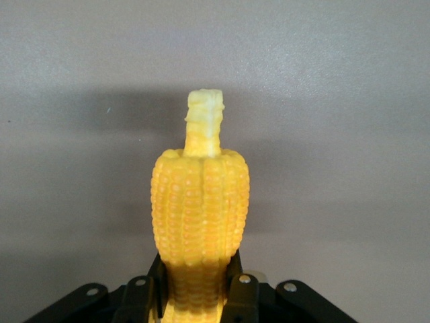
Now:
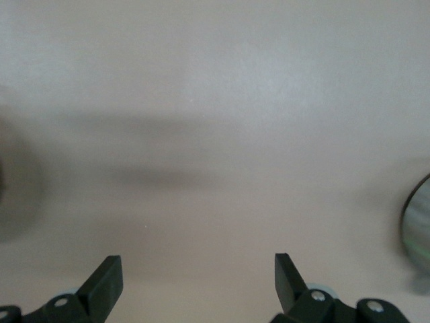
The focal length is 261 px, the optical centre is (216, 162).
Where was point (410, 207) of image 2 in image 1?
out of view
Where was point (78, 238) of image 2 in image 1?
out of view
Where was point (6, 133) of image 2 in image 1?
out of view
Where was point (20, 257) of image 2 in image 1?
out of view
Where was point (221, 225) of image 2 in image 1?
out of view
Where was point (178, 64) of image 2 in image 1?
[58, 37]
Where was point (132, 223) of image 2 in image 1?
out of view
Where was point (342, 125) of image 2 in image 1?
out of view
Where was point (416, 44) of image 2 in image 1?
out of view
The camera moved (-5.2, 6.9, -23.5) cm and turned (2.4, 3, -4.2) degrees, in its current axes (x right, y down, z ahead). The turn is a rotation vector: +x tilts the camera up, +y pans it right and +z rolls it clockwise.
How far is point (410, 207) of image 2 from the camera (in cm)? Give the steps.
In image 1: out of view, so can't triangulate
Depth ≈ 44.8 cm
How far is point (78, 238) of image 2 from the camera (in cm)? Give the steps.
In image 1: out of view, so can't triangulate
Depth ≈ 48.3 cm
